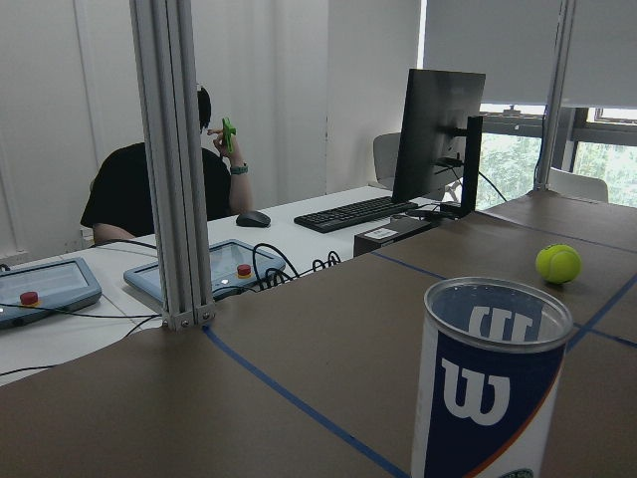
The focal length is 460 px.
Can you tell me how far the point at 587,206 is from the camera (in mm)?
1257

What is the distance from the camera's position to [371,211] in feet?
4.894

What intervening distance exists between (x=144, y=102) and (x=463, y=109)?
1007mm

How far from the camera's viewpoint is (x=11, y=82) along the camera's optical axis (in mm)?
2002

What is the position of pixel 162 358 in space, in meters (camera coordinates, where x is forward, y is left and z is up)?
(0.568, 0.192, -0.144)

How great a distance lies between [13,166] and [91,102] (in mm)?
458

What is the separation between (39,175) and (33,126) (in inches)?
8.76

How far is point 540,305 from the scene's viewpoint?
263mm

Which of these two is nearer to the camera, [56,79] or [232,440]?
[232,440]

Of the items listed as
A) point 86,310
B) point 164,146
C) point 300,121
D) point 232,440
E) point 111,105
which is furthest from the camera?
point 300,121

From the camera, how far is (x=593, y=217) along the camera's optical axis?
1156mm

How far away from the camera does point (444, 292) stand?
27.4 cm

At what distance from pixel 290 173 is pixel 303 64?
0.601 m

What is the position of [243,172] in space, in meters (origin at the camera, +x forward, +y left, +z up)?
(1.586, 0.259, 0.234)

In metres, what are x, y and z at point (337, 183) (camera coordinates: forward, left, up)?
(2.593, -0.108, 0.320)

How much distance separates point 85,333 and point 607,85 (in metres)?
2.524

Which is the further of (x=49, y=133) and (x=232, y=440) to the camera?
(x=49, y=133)

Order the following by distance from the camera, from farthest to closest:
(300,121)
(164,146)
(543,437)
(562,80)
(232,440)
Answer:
1. (300,121)
2. (562,80)
3. (164,146)
4. (232,440)
5. (543,437)

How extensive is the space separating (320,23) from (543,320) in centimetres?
233.5

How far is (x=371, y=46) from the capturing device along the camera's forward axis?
2.545 m

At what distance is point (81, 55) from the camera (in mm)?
2153

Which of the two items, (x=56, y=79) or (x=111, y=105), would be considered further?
(x=111, y=105)

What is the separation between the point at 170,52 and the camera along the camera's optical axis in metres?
0.524
